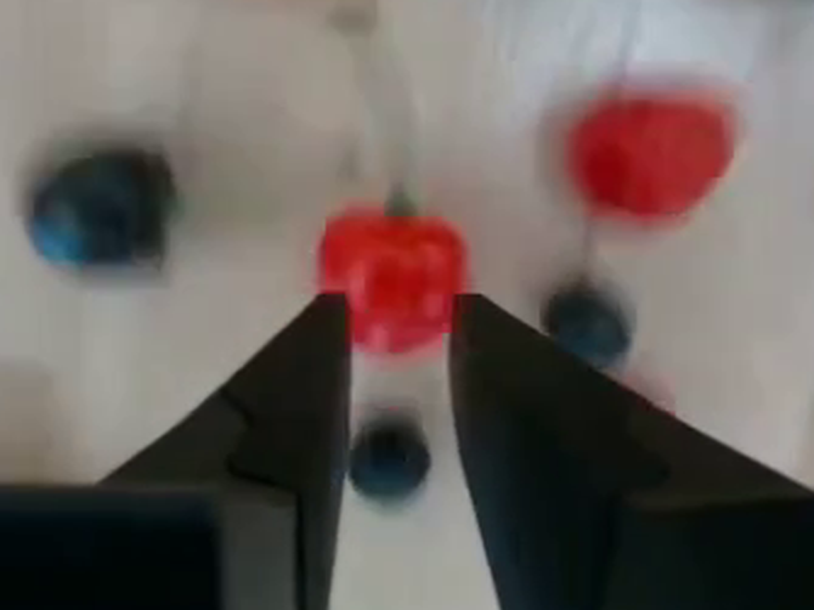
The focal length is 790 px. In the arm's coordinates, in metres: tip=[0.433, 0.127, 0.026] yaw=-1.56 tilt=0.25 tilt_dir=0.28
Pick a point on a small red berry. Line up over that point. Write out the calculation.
Small red berry: at (389, 268)
Going straight down, the gripper lands at: (401, 303)
Gap right in the picture ~ -0.002 m
Gap up in the picture ~ 0.005 m
Picture right, in the arm's axes = (cos(yaw), sin(yaw)) = (cos(-1.56), sin(-1.56)) = (0.011, -1.000)
Picture up, in the arm's axes = (-sin(yaw), cos(yaw)) = (1.000, 0.011)
Move = gap right * picture right + gap up * picture up = -0.002 * (0.011, -1.000) + 0.005 * (1.000, 0.011) = (0.005, 0.002) m
New position = tip + move = (0.433, 0.127) + (0.005, 0.002) = (0.438, 0.129) m
Distance to move = sqrt(0.005**2 + 0.002**2) = 0.005 m
Already lined up (within 0.02 m)? 0.005 < 0.02, so yes
